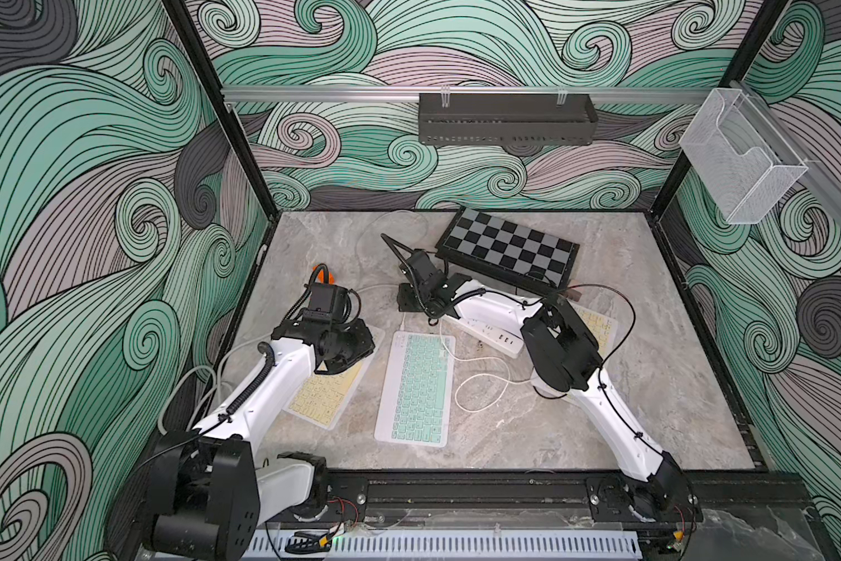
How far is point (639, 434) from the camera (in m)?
0.64
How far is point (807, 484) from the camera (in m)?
0.77
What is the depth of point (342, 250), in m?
1.15
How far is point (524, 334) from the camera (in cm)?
60.1
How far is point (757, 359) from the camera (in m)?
0.89
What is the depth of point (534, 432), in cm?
83.3
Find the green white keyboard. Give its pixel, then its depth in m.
(415, 408), 0.855 m
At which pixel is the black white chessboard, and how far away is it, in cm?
(474, 238), 112.1 cm
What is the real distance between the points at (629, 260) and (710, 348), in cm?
28.3
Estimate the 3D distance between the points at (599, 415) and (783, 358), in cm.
48.3
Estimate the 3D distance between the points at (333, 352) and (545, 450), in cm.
47.4
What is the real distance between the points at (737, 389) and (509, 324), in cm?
67.0
